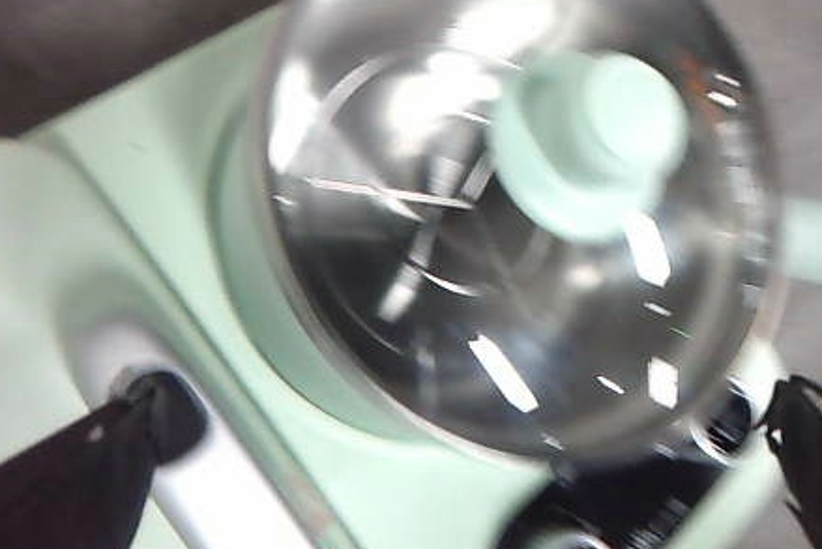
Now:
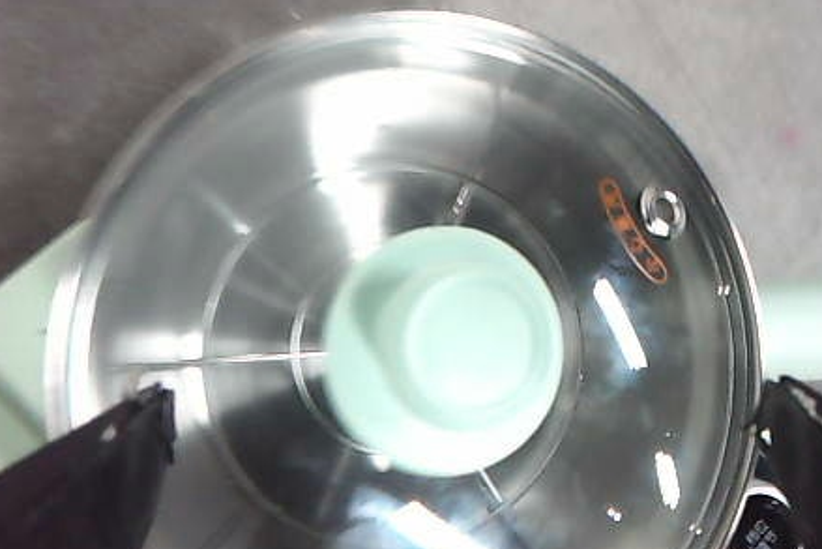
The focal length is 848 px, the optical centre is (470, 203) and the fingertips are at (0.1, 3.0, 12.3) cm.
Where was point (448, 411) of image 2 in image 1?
[625, 158]
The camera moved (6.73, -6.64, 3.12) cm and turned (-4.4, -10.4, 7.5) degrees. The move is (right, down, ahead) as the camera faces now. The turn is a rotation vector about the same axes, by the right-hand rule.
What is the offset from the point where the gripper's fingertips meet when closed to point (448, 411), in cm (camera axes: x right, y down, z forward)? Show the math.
In image 1: (625, 158)
Lens distortion: small
Corrected for the turn = (625, 158) rotated by (4.4, 10.4, -7.5) degrees = (781, 57)
Disparity in y = 57 - 411 = -354 px
Pixels from centre = 57 - 203 = -146 px
Depth = (focal length * move down - pixels from centre * move ahead) / disparity = (848 * (-6.64) - (-146) * 3.12) / (-354) = (-5630.72 - (-455.52)) / (-354) = -5175.2 / (-354) = 14.6 cm
Right of the camera = (x - centre x) * depth / focal length = (448 - 470) * 14.6 / 848 = -0.4 cm
Down from the camera = (y - centre y) * depth / focal length = (411 - 203) * 14.6 / 848 = 3.6 cm
From the fingertips = (right, down, depth) - fingertips = (-0.4, 3.6, 14.6) - (0.1, 3.0, 12.3) = (-0.5, 0.6, 2.3) cm
Between the fingers? no
